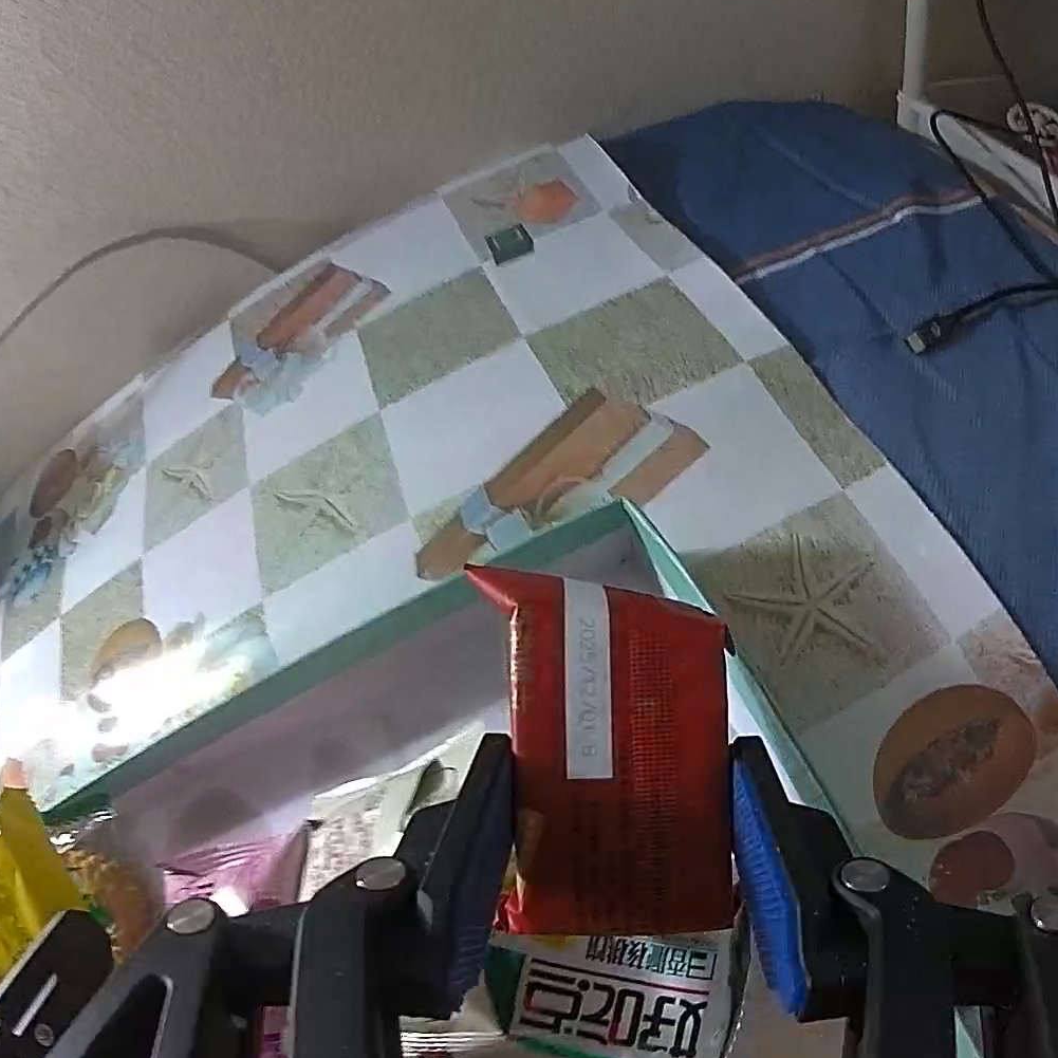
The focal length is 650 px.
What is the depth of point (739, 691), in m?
0.16
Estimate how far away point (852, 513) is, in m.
0.20
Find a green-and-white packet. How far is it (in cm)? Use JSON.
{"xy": [614, 1000], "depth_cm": 12.2}
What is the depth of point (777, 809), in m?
0.09
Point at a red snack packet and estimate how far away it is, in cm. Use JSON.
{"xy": [619, 746], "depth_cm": 10.8}
